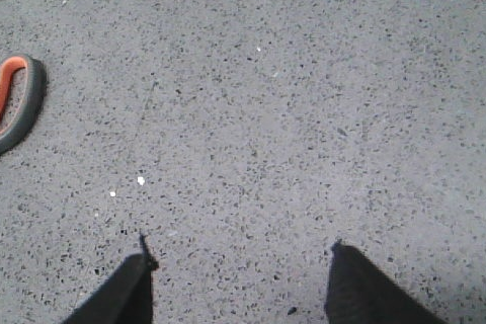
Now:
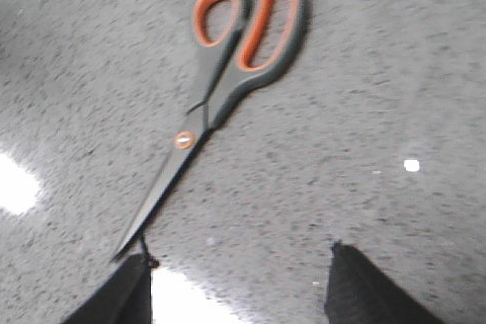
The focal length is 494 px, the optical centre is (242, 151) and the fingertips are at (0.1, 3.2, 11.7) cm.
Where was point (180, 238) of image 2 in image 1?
out of view
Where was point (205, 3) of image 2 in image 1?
out of view
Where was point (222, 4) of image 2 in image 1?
out of view
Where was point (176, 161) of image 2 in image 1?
out of view
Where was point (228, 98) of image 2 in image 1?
out of view
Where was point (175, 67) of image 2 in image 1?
out of view
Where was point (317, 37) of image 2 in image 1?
[55, 97]
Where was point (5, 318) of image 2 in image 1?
out of view
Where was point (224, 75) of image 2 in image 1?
out of view
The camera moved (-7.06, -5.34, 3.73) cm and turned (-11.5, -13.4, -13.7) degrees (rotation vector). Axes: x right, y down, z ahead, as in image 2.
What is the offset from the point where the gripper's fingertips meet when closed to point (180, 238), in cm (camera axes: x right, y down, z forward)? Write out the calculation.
In image 1: out of view, so can't triangulate
Depth by eye ≈ 27.2 cm
Right of the camera = (x - centre x) × depth / focal length = (180 - 242) × 27.2 / 494 = -3.4 cm
Down from the camera = (y - centre y) × depth / focal length = (238 - 151) × 27.2 / 494 = 4.8 cm
From the fingertips = (right, down, depth) - fingertips = (-3.4, 4.8, 27.2) - (0.1, 3.2, 11.7) = (-3.5, 1.6, 15.5) cm
Between the fingers? no
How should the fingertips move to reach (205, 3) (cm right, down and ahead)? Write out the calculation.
In image 1: out of view, so can't triangulate
Depth by eye ≈ 31.9 cm
Right of the camera = (x - centre x) × depth / focal length = (205 - 242) × 31.9 / 494 = -2.4 cm
Down from the camera = (y - centre y) × depth / focal length = (3 - 151) × 31.9 / 494 = -9.6 cm
From the fingertips = (right, down, depth) - fingertips = (-2.4, -9.6, 31.9) - (0.1, 3.2, 11.7) = (-2.5, -12.8, 20.2) cm
Between the fingers? no
